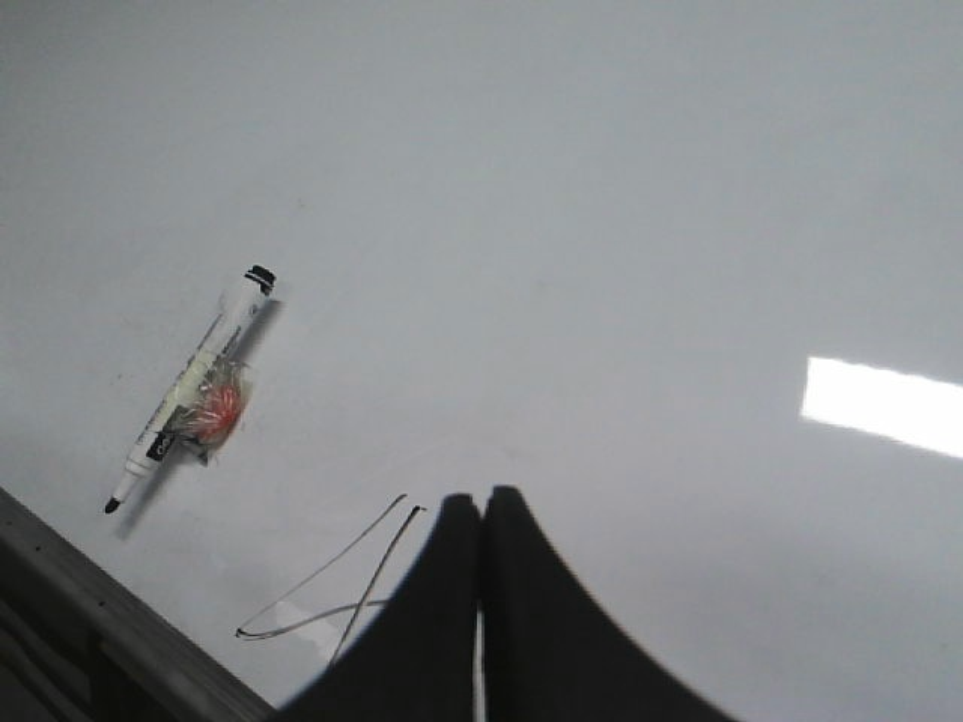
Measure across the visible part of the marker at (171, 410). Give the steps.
True size ≈ 14.3 cm
Opposite edges: (106, 512), (263, 268)
Size in the image = √((263 − 106)² + (512 − 268)²) = 290 px
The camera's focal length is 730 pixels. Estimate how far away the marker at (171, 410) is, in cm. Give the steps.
Distance = focal length × true size ÷ size in the image = 730 × 14.3 ÷ 290 = 36.0 cm
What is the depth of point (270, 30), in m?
0.537
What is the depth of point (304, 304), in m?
0.400
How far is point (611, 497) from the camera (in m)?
0.283
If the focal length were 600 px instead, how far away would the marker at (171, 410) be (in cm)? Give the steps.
Distance = focal length × true size ÷ size in the image = 600 × 14.3 ÷ 290 = 29.6 cm
